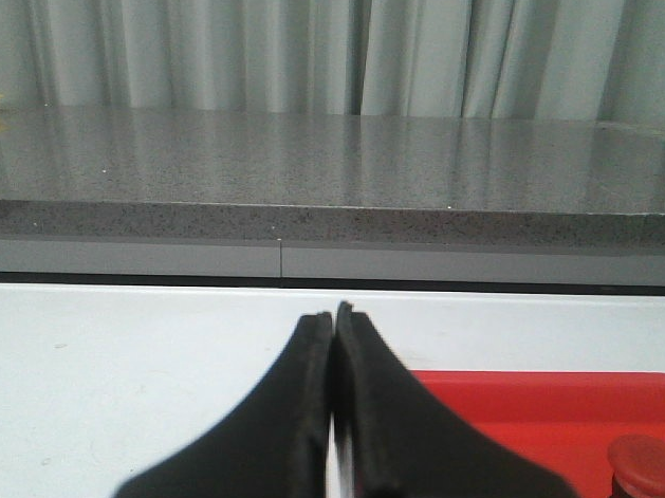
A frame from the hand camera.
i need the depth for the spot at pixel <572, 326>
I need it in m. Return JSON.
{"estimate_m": 0.520}

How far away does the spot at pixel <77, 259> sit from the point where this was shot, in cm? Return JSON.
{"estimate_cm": 57.3}

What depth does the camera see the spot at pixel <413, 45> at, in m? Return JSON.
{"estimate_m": 1.058}

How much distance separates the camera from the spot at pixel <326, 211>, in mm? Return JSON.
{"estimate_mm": 539}

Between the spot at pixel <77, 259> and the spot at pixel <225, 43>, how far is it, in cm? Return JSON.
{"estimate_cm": 66.0}

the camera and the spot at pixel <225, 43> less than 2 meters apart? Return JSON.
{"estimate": true}

